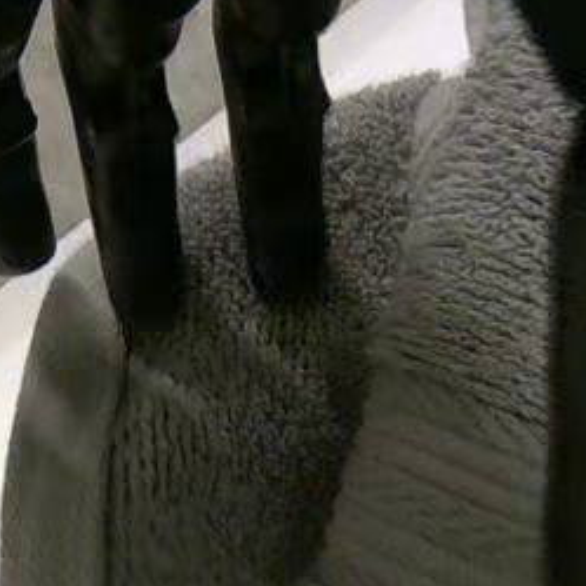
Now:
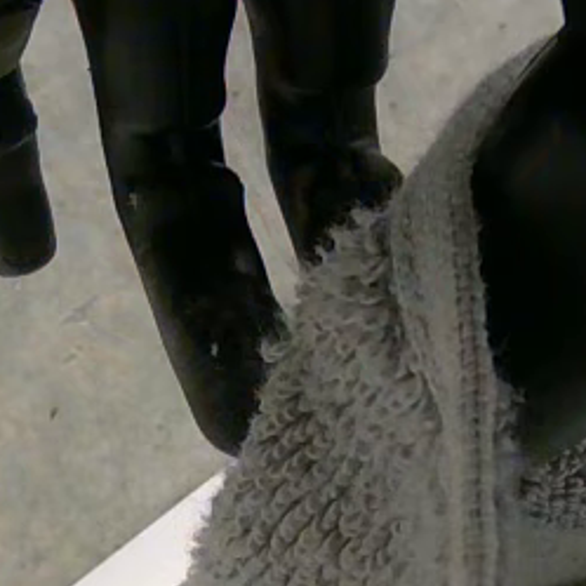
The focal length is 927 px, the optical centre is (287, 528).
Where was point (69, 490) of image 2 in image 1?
out of view
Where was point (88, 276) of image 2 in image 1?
out of view
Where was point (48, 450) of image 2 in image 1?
out of view
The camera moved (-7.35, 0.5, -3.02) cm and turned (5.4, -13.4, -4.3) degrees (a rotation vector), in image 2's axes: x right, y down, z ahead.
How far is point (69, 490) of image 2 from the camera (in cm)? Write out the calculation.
Match in image 1: out of view, so can't triangulate
Depth ≈ 62.0 cm
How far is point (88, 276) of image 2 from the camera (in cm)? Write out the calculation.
Match in image 1: out of view, so can't triangulate
Depth ≈ 60.7 cm
